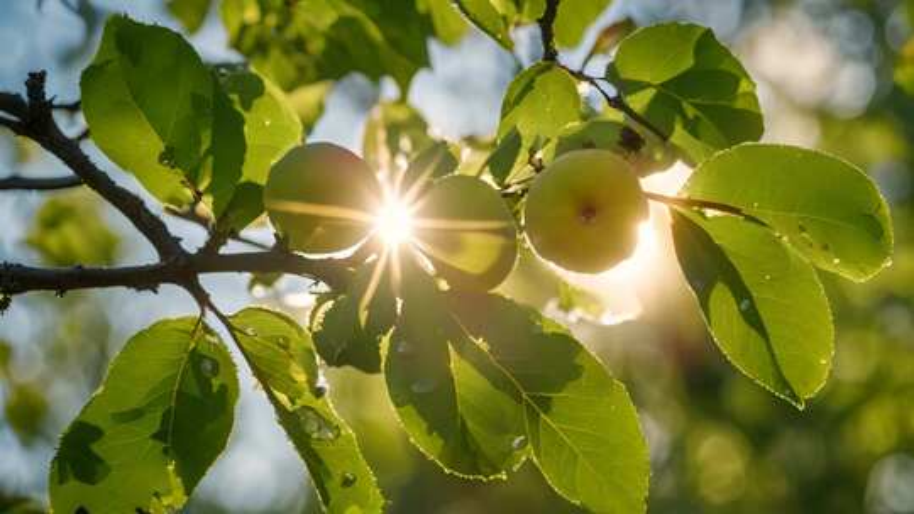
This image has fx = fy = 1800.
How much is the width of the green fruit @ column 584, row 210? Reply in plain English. 3.9 cm, roughly.
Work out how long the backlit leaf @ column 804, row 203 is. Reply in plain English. I make the backlit leaf @ column 804, row 203 about 6.4 cm.
